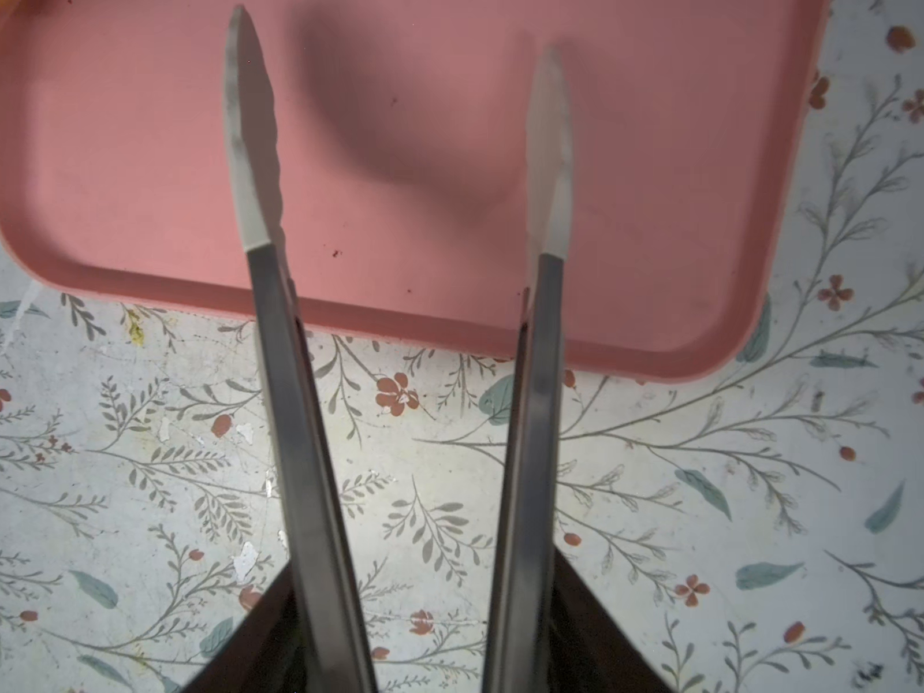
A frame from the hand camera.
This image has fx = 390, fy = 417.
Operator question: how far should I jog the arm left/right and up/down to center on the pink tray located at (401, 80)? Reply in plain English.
Lining the jaws up with the pink tray requires a translation of 1.4cm left and 10.5cm up.

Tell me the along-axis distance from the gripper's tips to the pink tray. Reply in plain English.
The pink tray lies ahead of the gripper tips, along the gripper axis, by 11.5cm.

